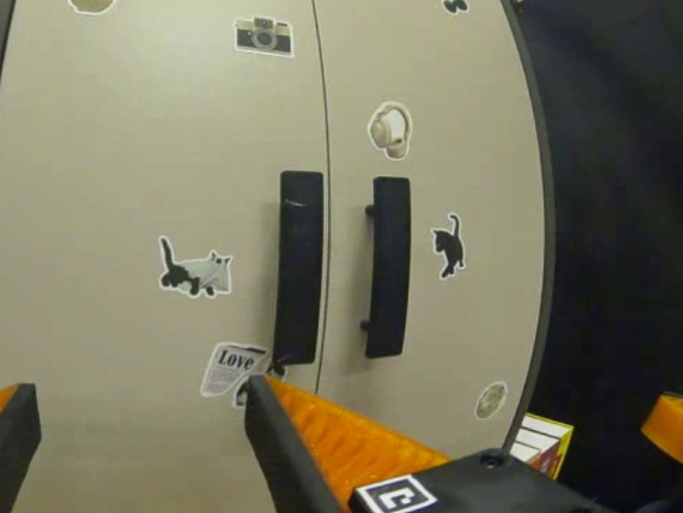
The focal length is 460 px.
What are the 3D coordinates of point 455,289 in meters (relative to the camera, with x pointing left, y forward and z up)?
(-0.105, 0.398, -0.035)

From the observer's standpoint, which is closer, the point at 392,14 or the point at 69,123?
the point at 69,123

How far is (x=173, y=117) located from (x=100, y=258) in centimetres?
12.5

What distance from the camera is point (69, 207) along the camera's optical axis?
0.847 feet

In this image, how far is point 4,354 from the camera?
242 millimetres

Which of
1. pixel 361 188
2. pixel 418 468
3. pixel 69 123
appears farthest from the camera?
pixel 361 188

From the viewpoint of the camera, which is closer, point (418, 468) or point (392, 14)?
point (418, 468)

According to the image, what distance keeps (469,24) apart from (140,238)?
40.5 centimetres

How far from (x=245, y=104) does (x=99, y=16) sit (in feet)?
0.462

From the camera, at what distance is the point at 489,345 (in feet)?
1.395

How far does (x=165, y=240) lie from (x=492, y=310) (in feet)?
1.017

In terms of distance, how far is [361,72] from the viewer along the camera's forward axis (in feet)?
1.154

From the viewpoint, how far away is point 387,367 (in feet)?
1.219

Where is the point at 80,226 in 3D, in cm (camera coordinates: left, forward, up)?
(17.2, 26.3, 2.0)

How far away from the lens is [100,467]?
0.904 ft

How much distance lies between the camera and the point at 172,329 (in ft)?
0.967

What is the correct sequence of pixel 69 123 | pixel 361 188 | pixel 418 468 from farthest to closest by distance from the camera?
pixel 361 188 > pixel 69 123 > pixel 418 468

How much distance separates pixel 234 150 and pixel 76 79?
0.429ft

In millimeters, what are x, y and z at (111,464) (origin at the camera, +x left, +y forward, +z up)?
(148, 279, -187)

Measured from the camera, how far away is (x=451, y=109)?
39.2cm

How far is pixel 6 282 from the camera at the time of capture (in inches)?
9.46

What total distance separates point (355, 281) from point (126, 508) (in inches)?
10.76

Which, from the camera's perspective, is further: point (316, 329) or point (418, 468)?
point (316, 329)
